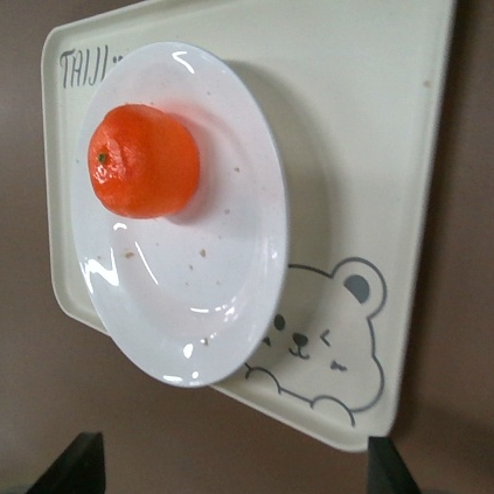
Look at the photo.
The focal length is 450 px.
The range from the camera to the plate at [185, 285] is 345mm.
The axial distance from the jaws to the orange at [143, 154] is 123mm.
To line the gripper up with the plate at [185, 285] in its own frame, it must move 36mm up.
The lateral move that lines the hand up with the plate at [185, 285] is 52mm left.
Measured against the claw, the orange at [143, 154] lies left.
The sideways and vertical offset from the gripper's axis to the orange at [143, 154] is 64mm left and 123mm up.
